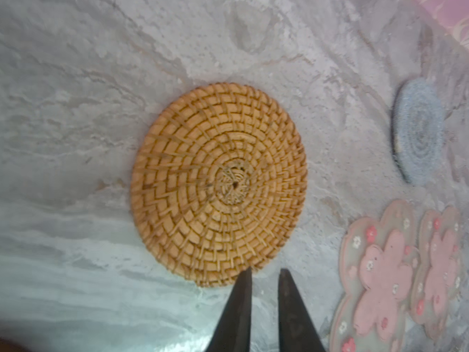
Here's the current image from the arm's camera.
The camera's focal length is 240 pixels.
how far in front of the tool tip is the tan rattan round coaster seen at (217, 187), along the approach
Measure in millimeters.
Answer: 49 mm
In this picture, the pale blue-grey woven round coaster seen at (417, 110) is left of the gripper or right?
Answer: Right
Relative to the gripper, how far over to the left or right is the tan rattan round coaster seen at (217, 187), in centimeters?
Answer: 2.6 cm to the left
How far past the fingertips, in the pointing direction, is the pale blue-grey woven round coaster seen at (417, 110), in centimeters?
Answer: 17.9 cm
